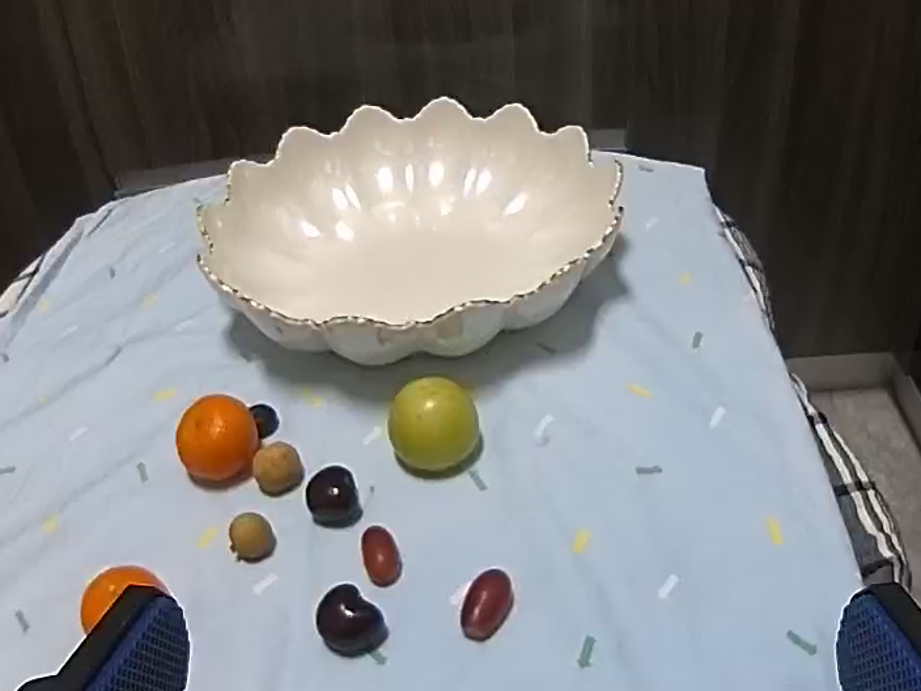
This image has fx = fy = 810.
Edge to edge, the green apple spans 4.6 cm.
Comparing the green apple with the white scalloped bowl, the object at greater depth is the white scalloped bowl.
